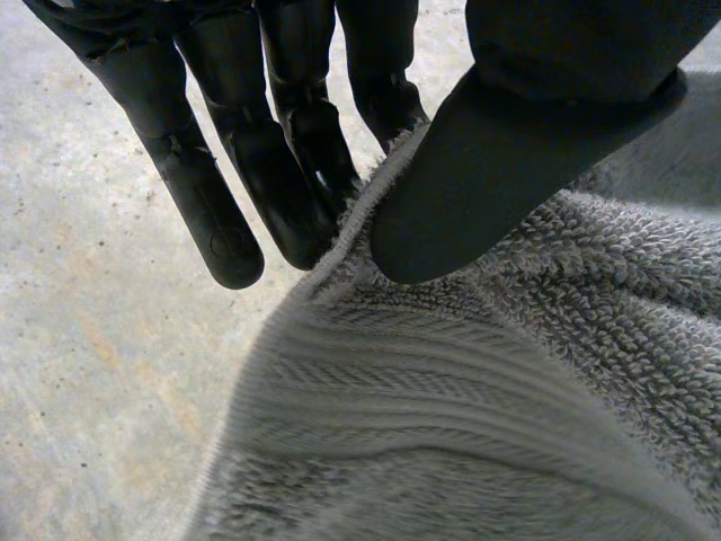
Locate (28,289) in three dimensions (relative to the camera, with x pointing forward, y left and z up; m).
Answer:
(0.663, 0.504, -0.022)

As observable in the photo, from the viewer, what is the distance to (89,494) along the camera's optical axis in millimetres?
585

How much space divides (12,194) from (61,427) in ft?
1.27

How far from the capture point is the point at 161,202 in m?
0.72

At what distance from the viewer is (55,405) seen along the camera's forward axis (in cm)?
61.4

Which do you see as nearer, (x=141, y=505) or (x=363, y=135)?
(x=141, y=505)

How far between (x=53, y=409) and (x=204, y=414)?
0.680 ft

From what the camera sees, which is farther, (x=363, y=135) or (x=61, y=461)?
(x=363, y=135)

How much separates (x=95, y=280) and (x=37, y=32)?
0.53m

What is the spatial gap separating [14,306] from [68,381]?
15.0cm

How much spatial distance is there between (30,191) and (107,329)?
281 mm

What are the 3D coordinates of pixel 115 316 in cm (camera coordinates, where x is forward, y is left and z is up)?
(65.7, 36.8, -6.3)

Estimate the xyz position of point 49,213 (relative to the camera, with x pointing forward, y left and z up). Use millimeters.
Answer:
(705, 503, 98)

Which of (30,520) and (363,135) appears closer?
(30,520)

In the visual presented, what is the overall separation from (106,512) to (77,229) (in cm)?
42.1

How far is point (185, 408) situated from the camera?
62.8 centimetres

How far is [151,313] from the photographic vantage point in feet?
2.18

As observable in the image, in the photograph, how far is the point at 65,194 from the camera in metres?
0.72

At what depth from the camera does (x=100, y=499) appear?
0.58 meters

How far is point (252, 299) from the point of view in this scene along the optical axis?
0.69 m

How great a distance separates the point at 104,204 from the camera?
0.72 m
